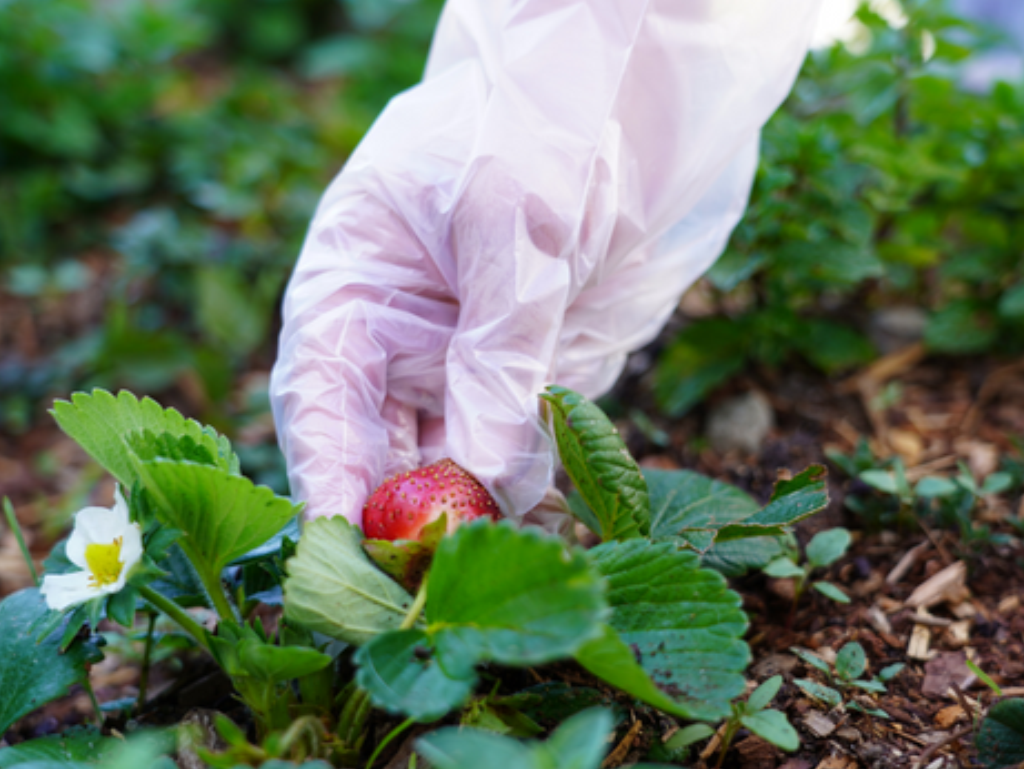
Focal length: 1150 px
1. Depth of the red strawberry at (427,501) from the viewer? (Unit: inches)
9.5 in
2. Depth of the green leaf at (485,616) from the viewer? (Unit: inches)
8.3 in
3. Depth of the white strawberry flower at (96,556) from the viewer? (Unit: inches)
8.8 in
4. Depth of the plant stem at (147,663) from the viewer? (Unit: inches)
9.8 in
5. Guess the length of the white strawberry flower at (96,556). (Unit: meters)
0.024 m
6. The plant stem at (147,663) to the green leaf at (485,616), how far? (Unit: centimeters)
8.6 cm
